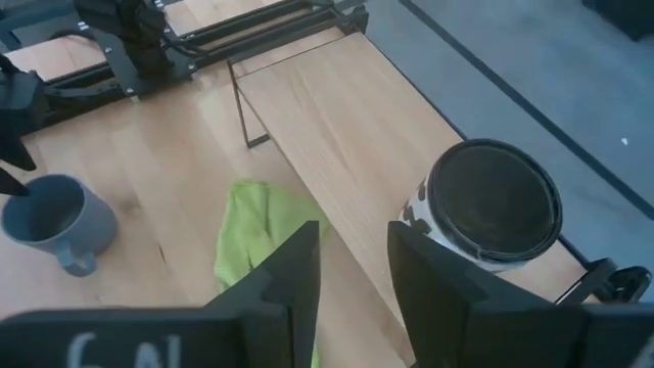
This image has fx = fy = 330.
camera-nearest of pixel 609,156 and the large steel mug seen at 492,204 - The large steel mug seen at 492,204.
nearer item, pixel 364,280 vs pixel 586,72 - Pixel 364,280.
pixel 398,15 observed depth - 201.9 cm.
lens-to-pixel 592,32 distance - 208.9 cm.
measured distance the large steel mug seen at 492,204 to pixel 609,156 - 187.4 cm.
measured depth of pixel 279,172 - 52.8 cm.
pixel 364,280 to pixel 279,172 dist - 21.0 cm.
